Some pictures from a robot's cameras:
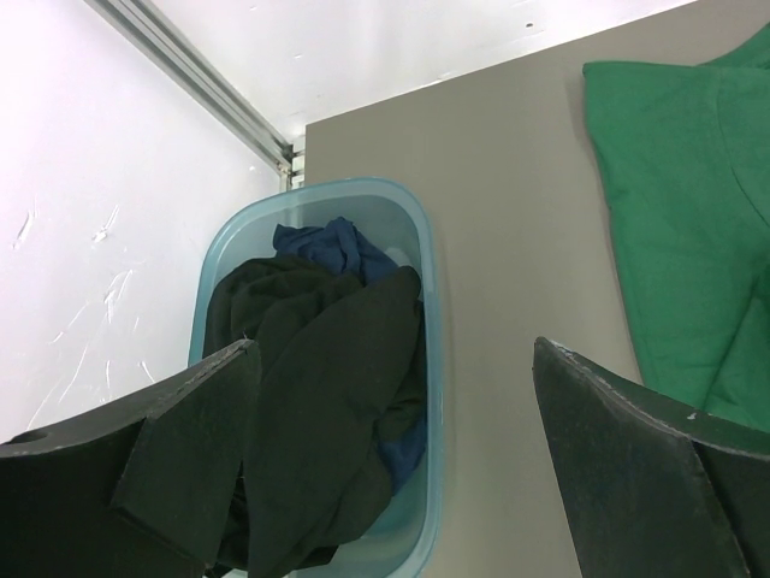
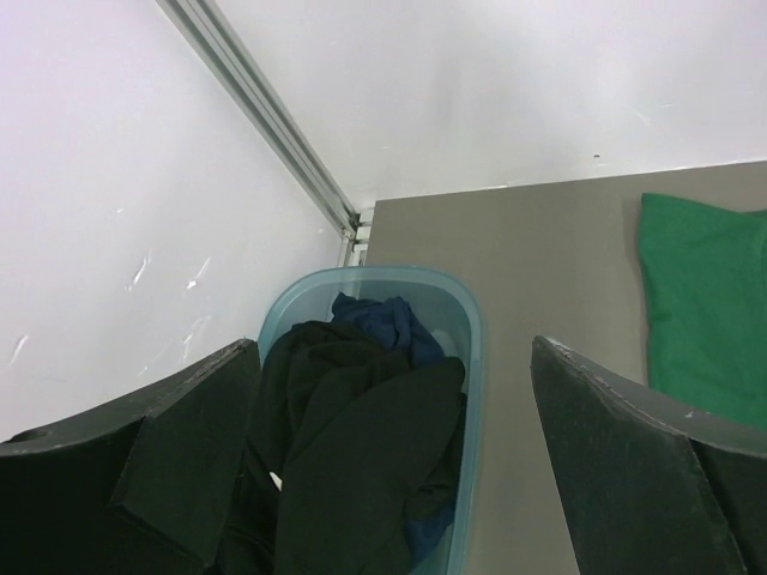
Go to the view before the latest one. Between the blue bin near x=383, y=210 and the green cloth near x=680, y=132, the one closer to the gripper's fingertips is the blue bin.
